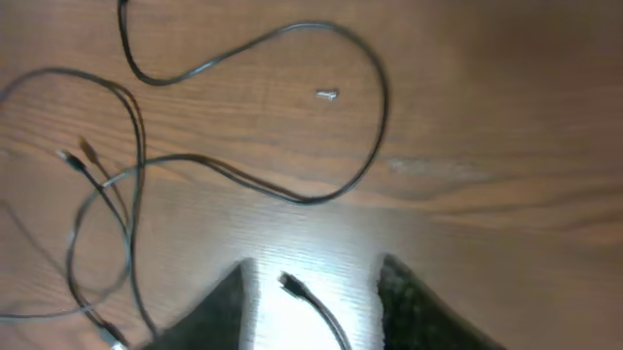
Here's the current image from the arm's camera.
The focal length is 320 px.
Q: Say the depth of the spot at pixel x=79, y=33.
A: 0.369 m
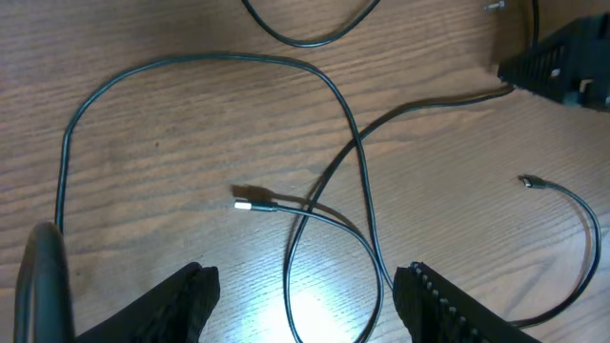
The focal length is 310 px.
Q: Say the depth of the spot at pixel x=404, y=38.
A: 0.298 m
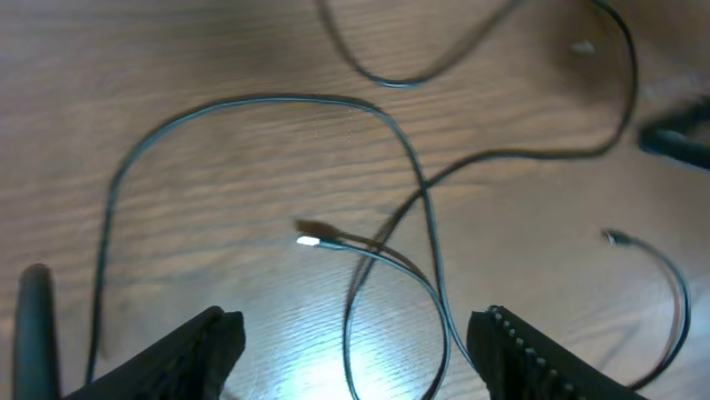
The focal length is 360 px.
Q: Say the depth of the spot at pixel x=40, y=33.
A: 0.244 m
